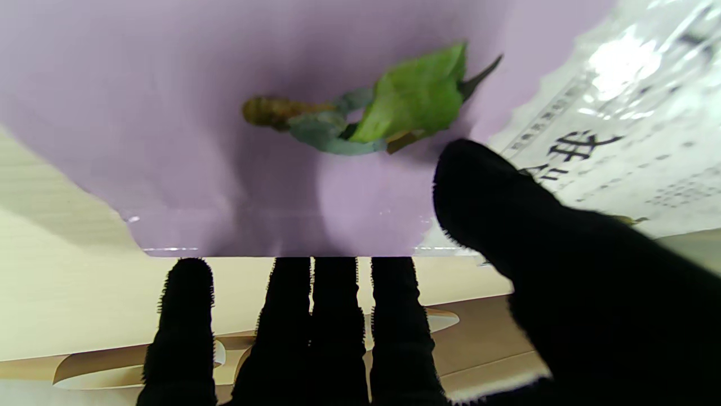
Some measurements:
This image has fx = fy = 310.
Distance from camera to the spot at <499, 355>: does it exceed 8.5 inches?
=> yes
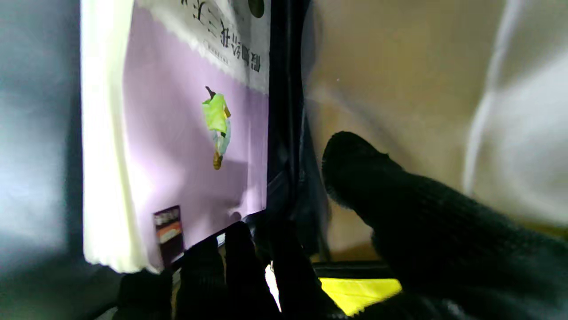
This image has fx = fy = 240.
Distance from camera to the spot at <76, 173>: does it exceed 2 inches?
=> yes
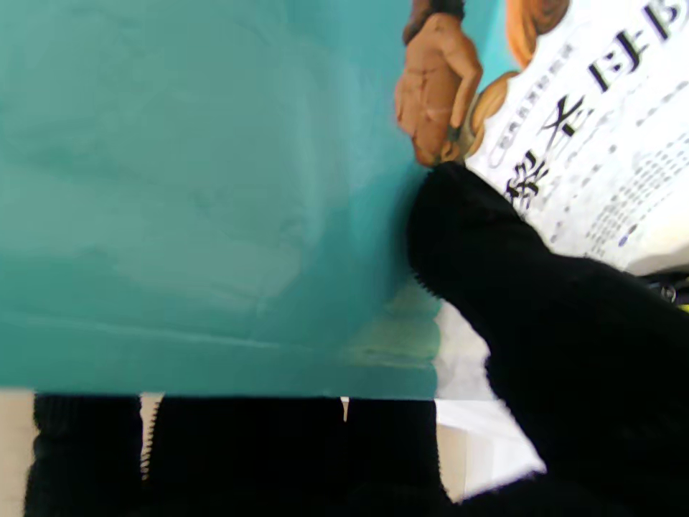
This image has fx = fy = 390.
Distance from camera to the spot at <493, 467>: does it exceed 40 inches?
=> no
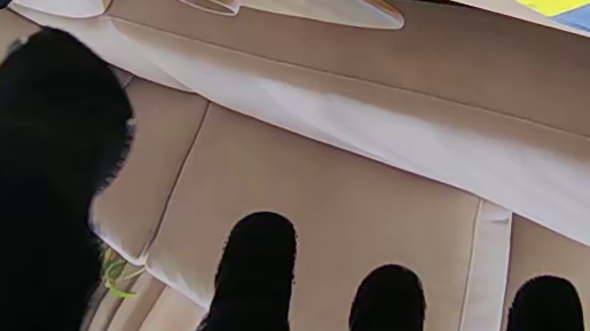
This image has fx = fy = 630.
Distance from camera to the spot at <304, 96>: does it exceed 12 inches?
=> yes
